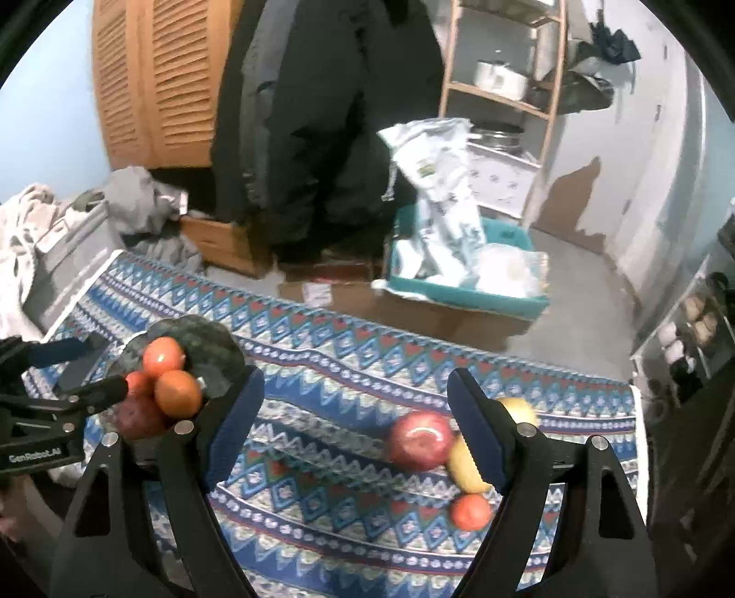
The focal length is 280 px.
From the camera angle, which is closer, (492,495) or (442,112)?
(492,495)

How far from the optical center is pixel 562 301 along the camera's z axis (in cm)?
101.7

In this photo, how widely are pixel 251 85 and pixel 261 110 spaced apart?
0.062 metres

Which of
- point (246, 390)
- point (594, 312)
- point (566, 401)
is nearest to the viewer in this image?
point (246, 390)

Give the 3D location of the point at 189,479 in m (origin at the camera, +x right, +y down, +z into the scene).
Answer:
(-0.042, 0.046, 0.052)

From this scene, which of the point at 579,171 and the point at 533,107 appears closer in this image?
the point at 533,107

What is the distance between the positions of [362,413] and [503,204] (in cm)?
64.2

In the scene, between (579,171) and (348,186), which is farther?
(579,171)

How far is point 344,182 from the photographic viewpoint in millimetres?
613

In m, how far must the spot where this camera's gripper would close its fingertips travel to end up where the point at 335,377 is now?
0.222

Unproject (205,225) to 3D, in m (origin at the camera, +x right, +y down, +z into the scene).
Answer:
(-0.516, -0.249, 0.860)

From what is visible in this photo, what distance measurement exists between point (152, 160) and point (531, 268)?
114.7cm

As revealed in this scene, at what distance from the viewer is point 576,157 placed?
40.73 inches

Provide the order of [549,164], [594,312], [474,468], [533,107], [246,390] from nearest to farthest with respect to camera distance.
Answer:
[246,390] → [474,468] → [533,107] → [549,164] → [594,312]

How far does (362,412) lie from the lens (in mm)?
322

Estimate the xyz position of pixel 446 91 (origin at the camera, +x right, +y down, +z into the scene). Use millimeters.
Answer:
(223, -502, 534)

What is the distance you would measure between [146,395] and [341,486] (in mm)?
272

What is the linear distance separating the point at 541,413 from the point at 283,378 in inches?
14.33

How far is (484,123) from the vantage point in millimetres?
673

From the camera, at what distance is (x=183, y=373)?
0.302 metres

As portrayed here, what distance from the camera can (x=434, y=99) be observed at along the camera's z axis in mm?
558

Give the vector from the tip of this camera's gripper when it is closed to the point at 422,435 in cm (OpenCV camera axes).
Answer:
(6.7, 10.3, 12.8)

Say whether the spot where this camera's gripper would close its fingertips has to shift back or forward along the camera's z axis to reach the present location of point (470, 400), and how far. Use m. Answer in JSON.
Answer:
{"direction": "back", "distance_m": 0.040}

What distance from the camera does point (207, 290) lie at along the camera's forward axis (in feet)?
1.417

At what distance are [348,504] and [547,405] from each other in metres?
0.303

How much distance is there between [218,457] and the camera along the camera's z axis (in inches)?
2.63

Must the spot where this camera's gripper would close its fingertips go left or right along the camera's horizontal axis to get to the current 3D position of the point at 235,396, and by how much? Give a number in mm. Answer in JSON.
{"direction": "left", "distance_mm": 42}
